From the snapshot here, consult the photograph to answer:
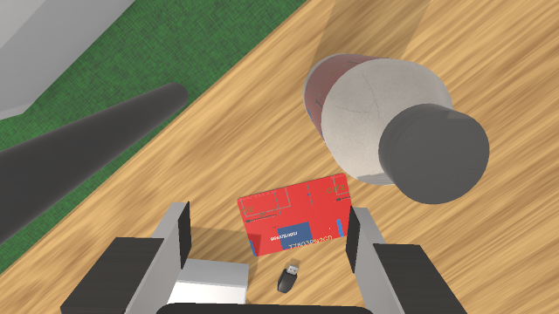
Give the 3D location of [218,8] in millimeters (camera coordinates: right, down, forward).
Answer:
(-190, -467, 1096)

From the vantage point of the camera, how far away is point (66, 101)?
116.8cm

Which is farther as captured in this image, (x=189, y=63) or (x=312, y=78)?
(x=189, y=63)

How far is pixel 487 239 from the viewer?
28.9 cm

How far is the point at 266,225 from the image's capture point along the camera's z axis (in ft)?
0.908

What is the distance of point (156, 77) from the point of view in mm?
1154

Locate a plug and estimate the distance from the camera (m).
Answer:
(287,279), 0.286 m

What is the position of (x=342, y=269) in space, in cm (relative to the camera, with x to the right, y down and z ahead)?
(5.3, 9.4, 29.3)

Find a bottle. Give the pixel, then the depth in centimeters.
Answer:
(409,140), 10.4 centimeters

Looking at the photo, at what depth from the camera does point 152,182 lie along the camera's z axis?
263 millimetres

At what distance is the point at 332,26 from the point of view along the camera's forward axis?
0.766 feet

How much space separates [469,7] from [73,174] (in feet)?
1.611

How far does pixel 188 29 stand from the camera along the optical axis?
1.111 metres

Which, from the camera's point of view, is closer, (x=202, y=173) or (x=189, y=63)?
(x=202, y=173)

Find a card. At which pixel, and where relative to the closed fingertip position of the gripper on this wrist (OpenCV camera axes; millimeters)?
(296,215), offset (18, 16, 125)

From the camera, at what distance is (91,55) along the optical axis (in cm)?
112.5

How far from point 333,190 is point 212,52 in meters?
0.975

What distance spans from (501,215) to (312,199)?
0.156 m

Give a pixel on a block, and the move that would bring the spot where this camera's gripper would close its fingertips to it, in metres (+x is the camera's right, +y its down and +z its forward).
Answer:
(210, 283), offset (-0.047, 0.064, 0.109)

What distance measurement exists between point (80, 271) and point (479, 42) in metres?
0.349
